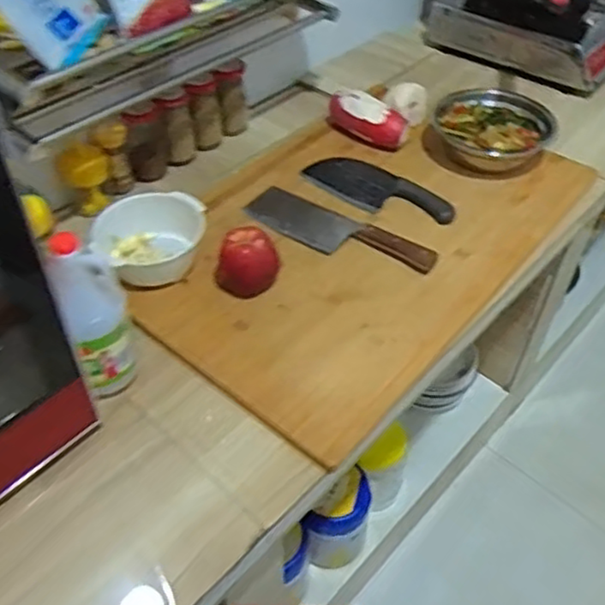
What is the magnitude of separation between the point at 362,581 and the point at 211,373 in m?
0.68

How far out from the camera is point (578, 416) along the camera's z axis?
1.60 meters

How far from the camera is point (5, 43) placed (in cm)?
76.8

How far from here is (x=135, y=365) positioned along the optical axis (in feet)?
2.60

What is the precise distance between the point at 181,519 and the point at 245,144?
687 millimetres

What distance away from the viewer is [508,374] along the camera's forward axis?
141.9 cm

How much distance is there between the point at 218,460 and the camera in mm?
731

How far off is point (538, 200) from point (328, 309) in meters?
0.39

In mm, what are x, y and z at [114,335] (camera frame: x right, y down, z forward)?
(-203, 35, 722)

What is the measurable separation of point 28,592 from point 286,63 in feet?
2.99

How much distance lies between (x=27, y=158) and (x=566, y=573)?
126.4 cm

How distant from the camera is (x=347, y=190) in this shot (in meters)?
1.01

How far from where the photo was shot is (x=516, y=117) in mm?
1054

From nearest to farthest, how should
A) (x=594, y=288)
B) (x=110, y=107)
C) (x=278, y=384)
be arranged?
(x=278, y=384) < (x=110, y=107) < (x=594, y=288)

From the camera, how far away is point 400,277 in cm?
90.9

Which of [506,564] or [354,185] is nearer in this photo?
[354,185]

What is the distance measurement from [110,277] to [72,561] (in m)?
0.28

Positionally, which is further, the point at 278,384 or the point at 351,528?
the point at 351,528

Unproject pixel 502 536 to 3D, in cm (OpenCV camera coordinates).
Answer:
(41.3, 48.1, 141.1)

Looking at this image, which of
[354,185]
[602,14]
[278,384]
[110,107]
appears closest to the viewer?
[278,384]

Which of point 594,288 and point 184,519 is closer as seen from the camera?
point 184,519

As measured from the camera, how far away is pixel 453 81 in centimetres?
124.1

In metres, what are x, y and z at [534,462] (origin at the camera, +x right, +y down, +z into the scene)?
(0.516, 0.355, 1.513)
